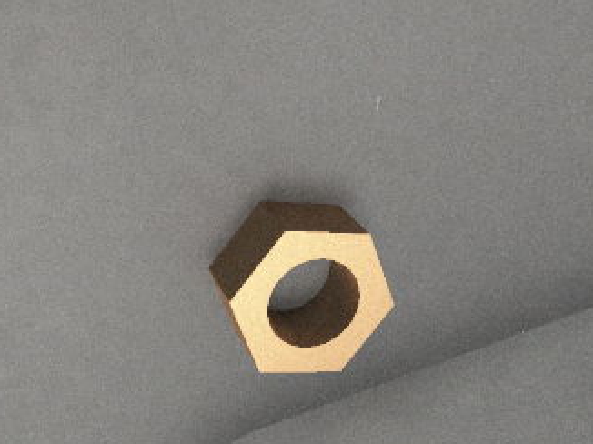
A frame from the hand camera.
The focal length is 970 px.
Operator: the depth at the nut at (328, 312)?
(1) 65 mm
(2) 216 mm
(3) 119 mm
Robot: 2
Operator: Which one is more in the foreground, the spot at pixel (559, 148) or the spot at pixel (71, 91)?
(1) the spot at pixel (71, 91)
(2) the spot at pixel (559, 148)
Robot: 1
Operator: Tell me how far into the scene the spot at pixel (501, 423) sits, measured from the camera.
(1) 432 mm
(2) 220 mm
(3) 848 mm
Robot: 2
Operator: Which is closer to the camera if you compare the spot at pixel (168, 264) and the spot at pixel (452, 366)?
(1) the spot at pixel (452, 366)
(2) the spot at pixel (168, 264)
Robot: 2
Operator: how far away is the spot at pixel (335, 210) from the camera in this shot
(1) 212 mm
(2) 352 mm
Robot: 1
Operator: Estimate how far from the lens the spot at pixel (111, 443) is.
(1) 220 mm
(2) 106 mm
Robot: 1
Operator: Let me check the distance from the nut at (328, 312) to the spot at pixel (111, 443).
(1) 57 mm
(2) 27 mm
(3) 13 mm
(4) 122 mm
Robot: 1
